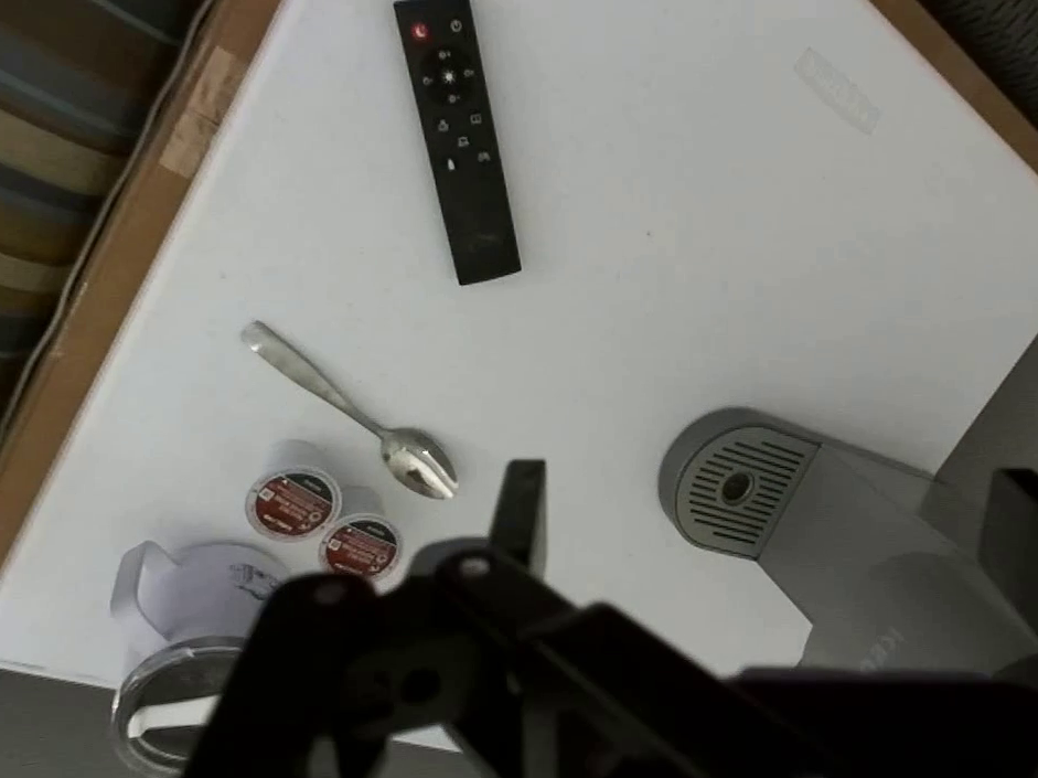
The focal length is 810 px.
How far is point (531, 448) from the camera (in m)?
0.542
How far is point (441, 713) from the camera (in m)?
0.115
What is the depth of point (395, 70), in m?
0.420
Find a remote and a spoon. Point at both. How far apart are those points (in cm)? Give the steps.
Remote: pixel (466, 200), depth: about 44.7 cm
Spoon: pixel (413, 455), depth: about 49.1 cm
Difference in the image plane: about 14.9 cm
Depth difference = 49.1 - 44.7 = 4.4 cm
Straight-line distance = sqrt(difference in the image plane^2 + depth difference^2) = sqrt(14.9^2 + 4.4^2) = 15.5 cm
